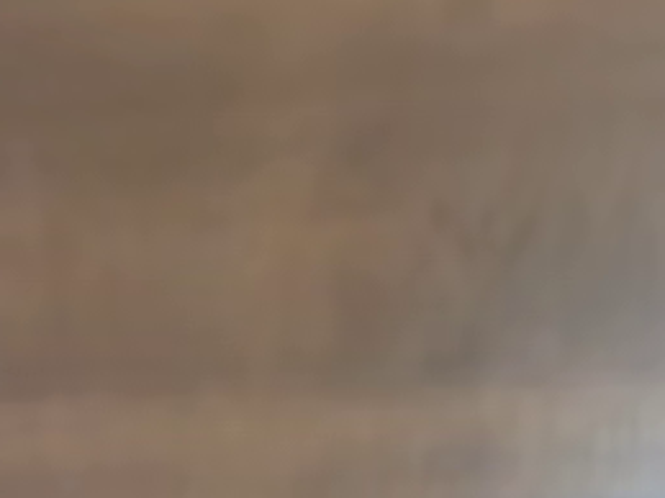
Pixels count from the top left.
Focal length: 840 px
Does the point at [288, 116] or the point at [209, 419] sit farther from the camera? The point at [288, 116]
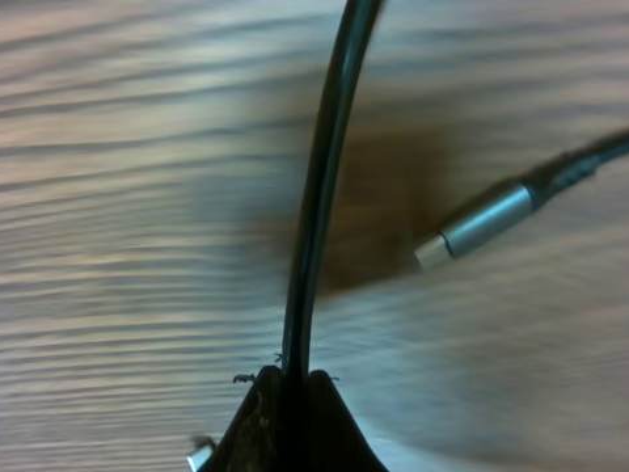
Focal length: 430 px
Does the point at [0, 386] or the point at [616, 108] sit farther from the camera? The point at [0, 386]
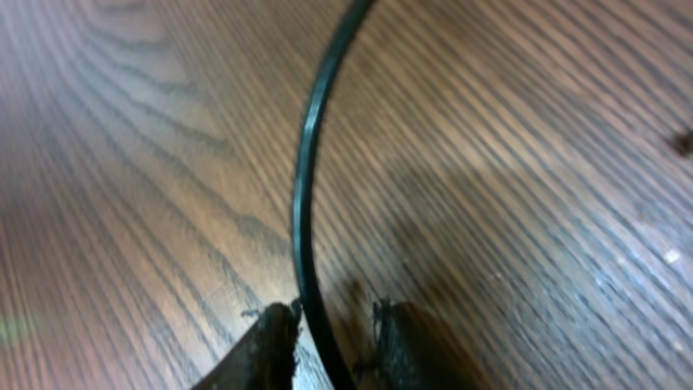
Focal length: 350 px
Does the point at [524, 284] or the point at [101, 165] sit farther from the camera? The point at [101, 165]
